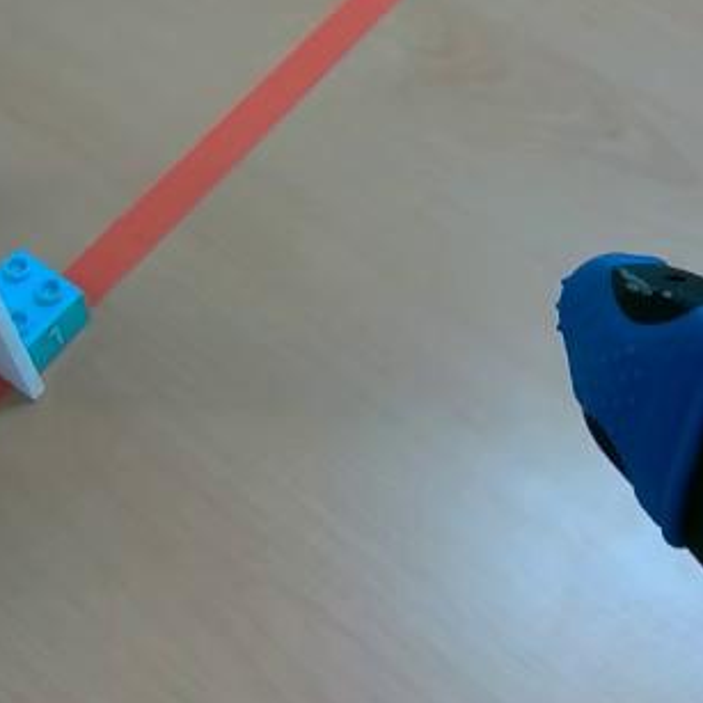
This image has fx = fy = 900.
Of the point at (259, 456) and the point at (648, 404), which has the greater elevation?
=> The point at (648, 404).
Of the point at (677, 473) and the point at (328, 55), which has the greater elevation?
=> The point at (677, 473).
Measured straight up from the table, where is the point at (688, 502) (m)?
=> 0.207 metres.
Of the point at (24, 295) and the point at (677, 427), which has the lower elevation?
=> The point at (24, 295).
